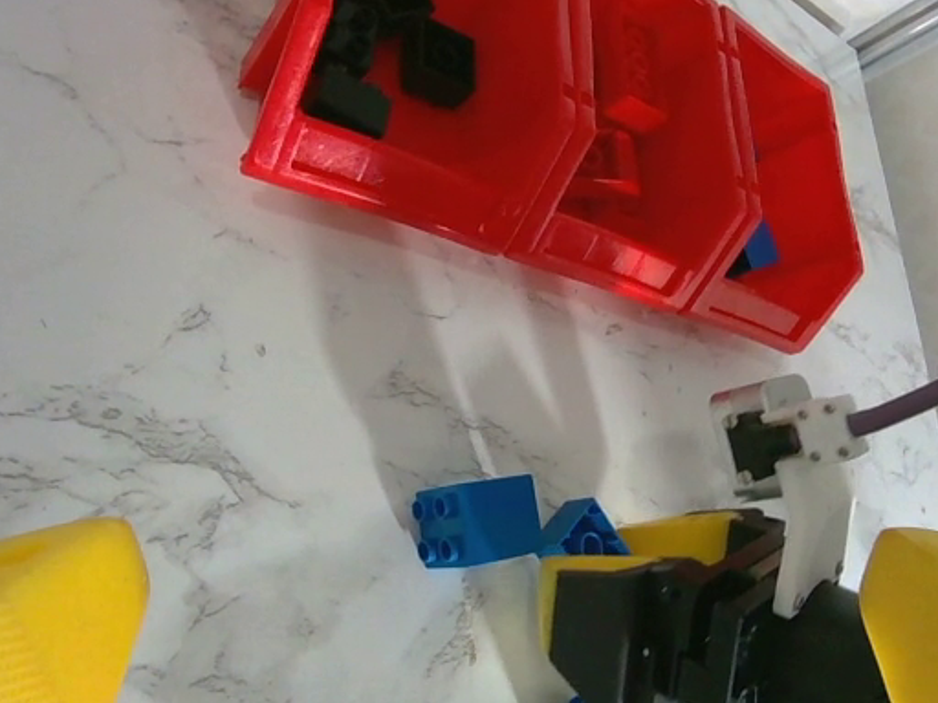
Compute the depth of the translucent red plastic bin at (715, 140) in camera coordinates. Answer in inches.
15.2in
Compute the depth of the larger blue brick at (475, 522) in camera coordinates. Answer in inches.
10.9in
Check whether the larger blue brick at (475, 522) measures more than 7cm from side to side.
no
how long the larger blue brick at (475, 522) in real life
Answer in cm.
4.8cm
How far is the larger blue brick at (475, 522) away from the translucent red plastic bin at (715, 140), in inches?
9.7in
